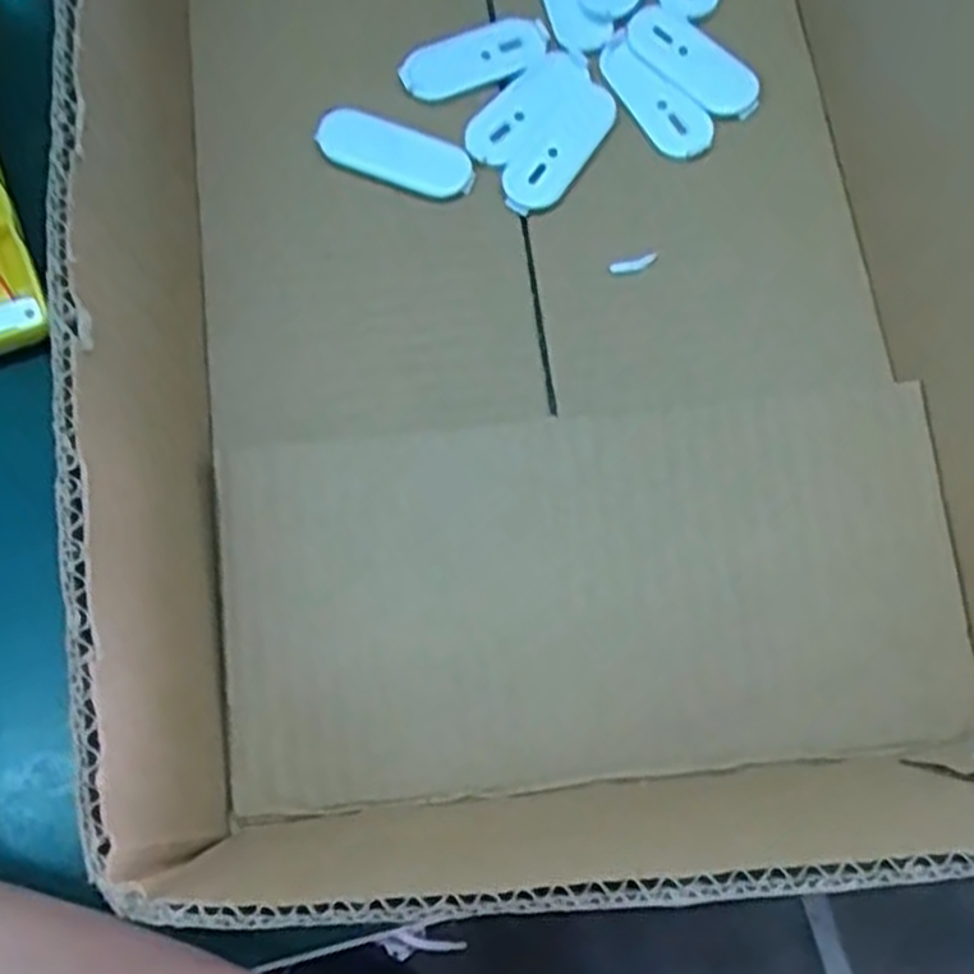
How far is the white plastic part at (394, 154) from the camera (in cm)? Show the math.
Opposite edges: (317, 127), (473, 183)
True size ~ 5.1 cm
Size in the image = sqrt((473 - 317)**2 + (183 - 127)**2) = 166 px
Focal length ~ 1010 px
Depth = focal length * true size / size in the image = 1010 * 5.1 / 166 = 31.0 cm
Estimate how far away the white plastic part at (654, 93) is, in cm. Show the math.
Opposite edges: (600, 54), (707, 150)
True size ~ 4.6 cm
Size in the image = sqrt((707 - 600)**2 + (150 - 54)**2) = 144 px
Depth = focal length * true size / size in the image = 1010 * 4.6 / 144 = 32.3 cm
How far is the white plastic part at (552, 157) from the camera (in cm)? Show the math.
Opposite edges: (609, 93), (512, 207)
True size ~ 4.7 cm
Size in the image = sqrt((609 - 512)**2 + (207 - 93)**2) = 150 px
Depth = focal length * true size / size in the image = 1010 * 4.7 / 150 = 31.6 cm
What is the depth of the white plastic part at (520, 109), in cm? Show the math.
Opposite edges: (471, 156), (575, 61)
True size ~ 4.5 cm
Size in the image = sqrt((575 - 471)**2 + (156 - 61)**2) = 141 px
Depth = focal length * true size / size in the image = 1010 * 4.5 / 141 = 32.2 cm
